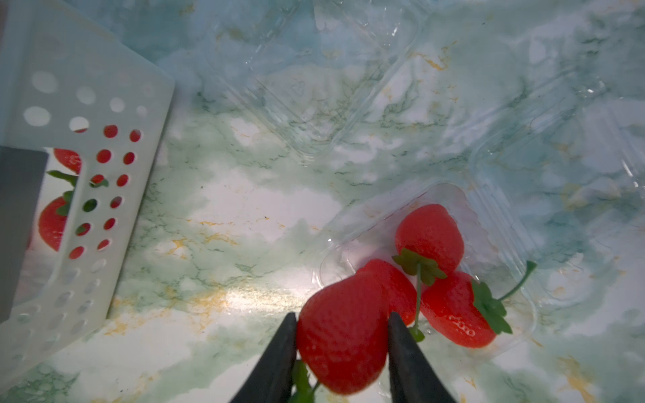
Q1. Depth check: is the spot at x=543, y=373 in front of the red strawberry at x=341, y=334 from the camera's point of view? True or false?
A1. false

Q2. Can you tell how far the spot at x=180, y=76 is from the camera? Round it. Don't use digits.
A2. seventeen centimetres

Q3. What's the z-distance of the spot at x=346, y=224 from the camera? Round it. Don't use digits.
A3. sixteen centimetres

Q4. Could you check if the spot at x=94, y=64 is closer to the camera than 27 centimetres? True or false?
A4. true

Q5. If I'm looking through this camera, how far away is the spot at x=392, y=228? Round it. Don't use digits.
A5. sixteen centimetres

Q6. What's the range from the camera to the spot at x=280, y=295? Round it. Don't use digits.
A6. seventeen centimetres

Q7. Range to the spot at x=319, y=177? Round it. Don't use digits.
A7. sixteen centimetres

